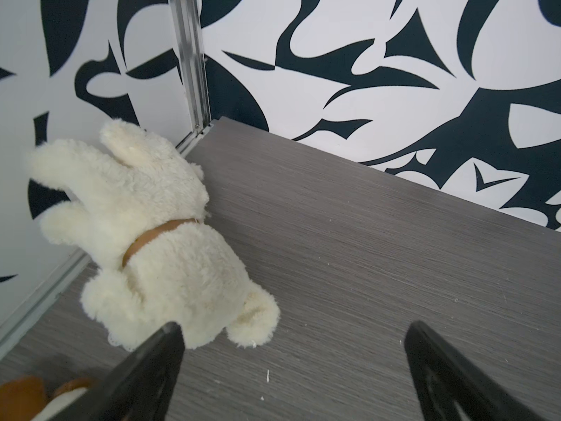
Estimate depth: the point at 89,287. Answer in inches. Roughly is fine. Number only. 7
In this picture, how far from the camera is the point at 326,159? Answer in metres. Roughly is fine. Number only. 0.48
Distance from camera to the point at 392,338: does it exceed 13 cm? Yes
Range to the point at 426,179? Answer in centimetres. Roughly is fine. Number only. 48
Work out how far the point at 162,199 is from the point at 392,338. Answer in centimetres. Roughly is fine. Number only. 31
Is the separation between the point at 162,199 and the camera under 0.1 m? No
